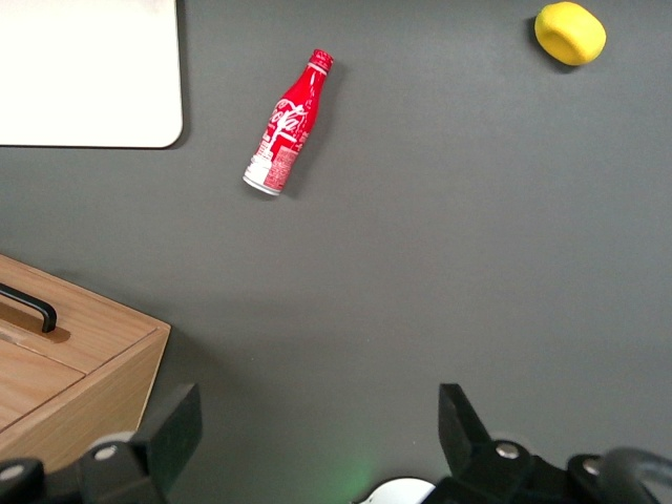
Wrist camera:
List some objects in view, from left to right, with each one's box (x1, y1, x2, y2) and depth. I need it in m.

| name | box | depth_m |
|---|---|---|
| wooden drawer box | [0, 255, 170, 471] | 0.449 |
| white board | [0, 0, 183, 148] | 0.549 |
| red bottle | [244, 49, 333, 195] | 0.492 |
| yellow lemon | [534, 1, 606, 66] | 0.454 |

